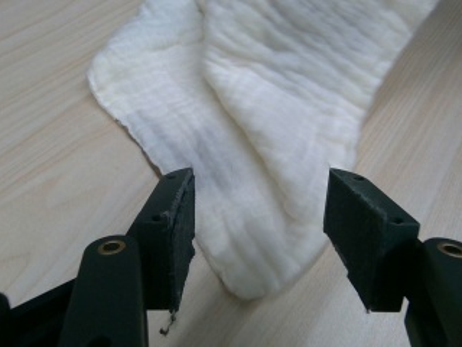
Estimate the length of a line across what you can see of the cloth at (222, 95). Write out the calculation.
Actual span ≈ 16.8 cm
Endpoints: (109, 42), (355, 157)
Span in pixels = √((355 - 109)² + (157 - 42)²) = 272 px
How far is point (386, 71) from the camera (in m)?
0.198
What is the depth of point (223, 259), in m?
0.138
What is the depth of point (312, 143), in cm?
16.8
